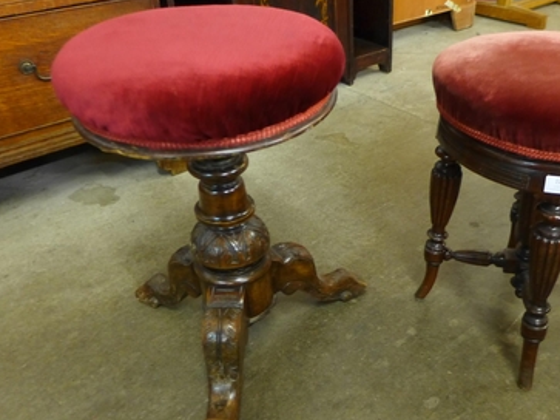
the velvet upholstery seen at 199,76 end-to-end length - 33.7 cm
nearer the camera, the dark wood stool frame seen at 232,275 or the brown wooden furniture seen at 210,130 - the brown wooden furniture
